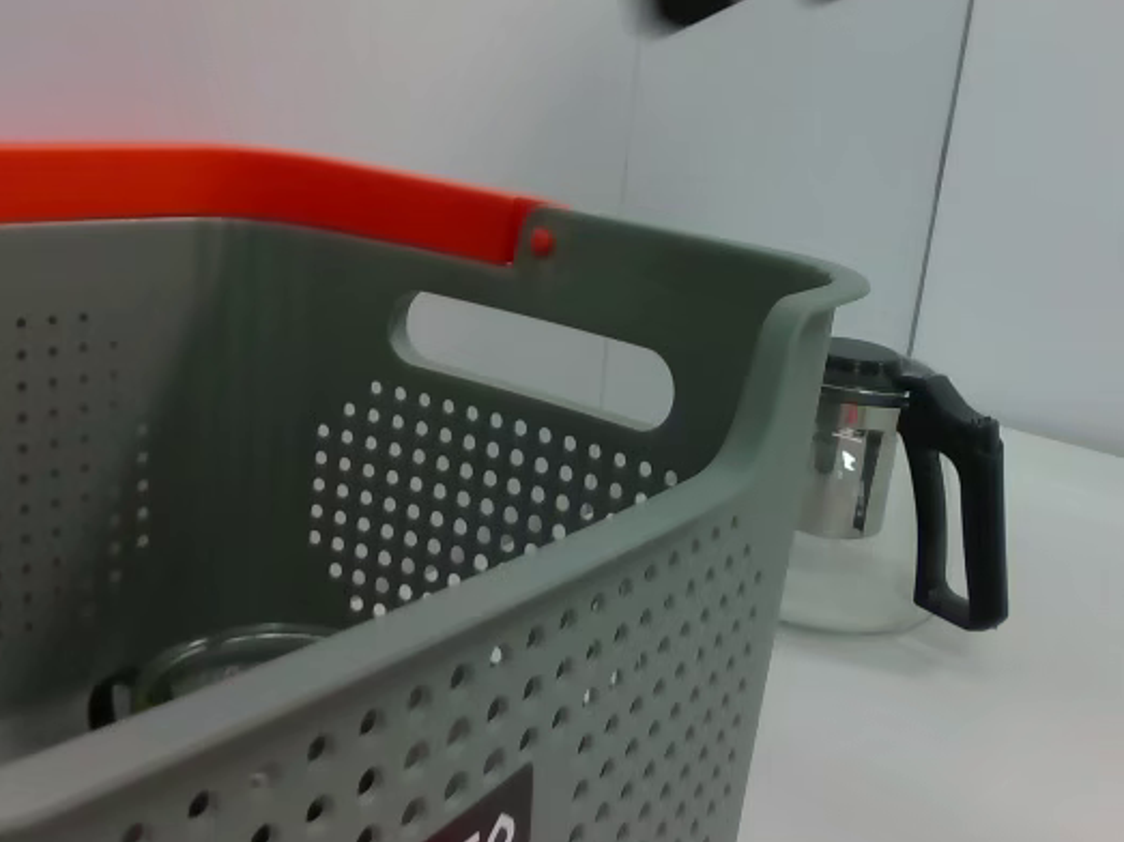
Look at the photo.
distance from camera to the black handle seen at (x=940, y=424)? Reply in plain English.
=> Looks like 55.6 centimeters.
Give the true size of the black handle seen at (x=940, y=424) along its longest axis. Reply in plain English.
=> I'd guess 11.0 centimeters.
